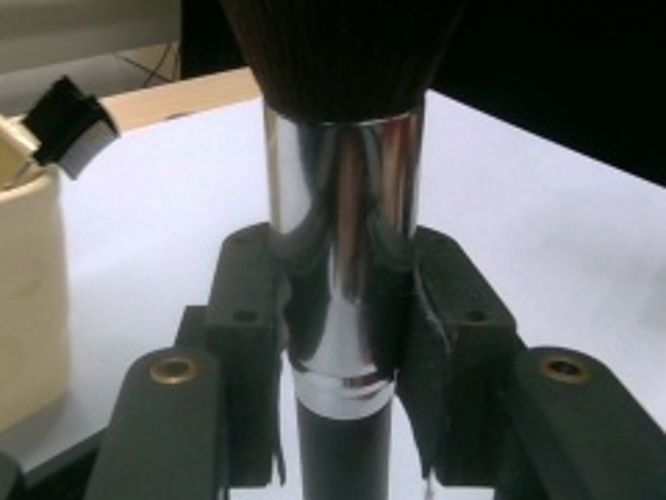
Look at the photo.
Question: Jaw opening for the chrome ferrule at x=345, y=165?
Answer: Best guess: 0.019 meters.

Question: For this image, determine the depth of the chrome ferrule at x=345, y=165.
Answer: Roughly 0.073 meters.

